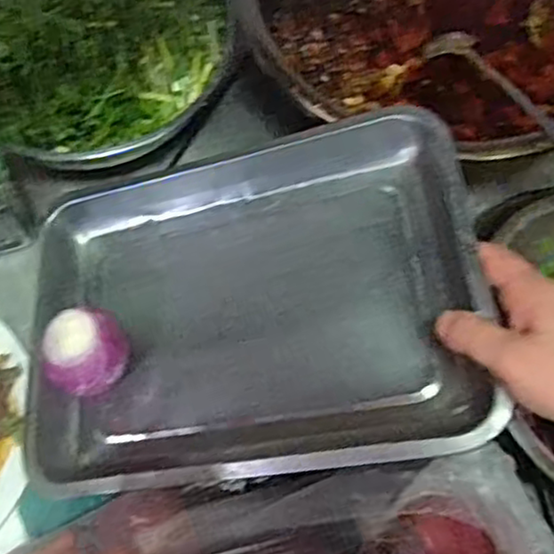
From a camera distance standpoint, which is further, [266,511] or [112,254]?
[112,254]

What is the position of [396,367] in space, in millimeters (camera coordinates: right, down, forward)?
(80, 62, 495)

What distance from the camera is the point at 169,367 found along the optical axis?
1.831 ft

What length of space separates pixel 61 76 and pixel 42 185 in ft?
0.329

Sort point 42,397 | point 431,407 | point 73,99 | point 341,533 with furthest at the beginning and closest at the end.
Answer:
1. point 73,99
2. point 42,397
3. point 431,407
4. point 341,533

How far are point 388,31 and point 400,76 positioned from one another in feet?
0.161

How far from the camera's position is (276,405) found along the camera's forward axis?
530 mm

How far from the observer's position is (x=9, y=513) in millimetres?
514

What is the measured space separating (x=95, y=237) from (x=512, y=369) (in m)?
0.357

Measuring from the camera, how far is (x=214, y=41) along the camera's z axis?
625mm

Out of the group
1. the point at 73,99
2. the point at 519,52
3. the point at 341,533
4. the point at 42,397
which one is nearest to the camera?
the point at 341,533

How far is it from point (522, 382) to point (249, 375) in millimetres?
207

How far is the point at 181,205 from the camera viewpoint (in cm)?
60.2

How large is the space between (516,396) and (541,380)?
19mm

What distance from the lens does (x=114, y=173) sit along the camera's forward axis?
2.051ft

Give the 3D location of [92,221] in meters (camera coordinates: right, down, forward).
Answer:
(-0.164, -0.049, 0.601)

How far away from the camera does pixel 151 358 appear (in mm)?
562

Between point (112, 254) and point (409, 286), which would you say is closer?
point (409, 286)

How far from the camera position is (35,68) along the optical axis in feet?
1.960

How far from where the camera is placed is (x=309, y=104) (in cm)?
55.6

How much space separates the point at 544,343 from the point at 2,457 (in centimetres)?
39.3

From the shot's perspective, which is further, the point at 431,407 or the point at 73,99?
the point at 73,99

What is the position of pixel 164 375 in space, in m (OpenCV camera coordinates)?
(-0.092, 0.080, 0.555)
